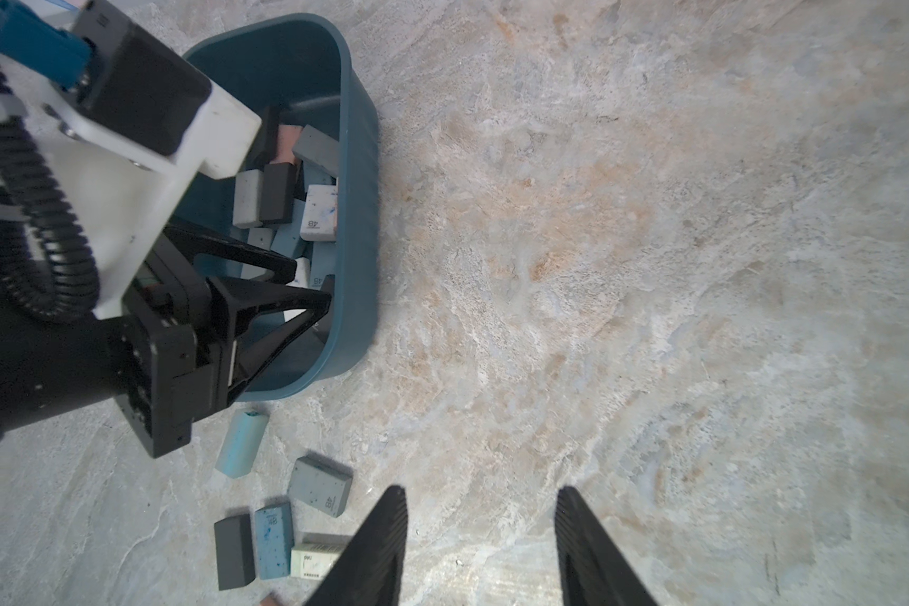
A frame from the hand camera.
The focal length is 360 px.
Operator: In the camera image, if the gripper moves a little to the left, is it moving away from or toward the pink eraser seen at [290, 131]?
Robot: toward
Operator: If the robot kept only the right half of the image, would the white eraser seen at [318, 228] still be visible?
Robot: no
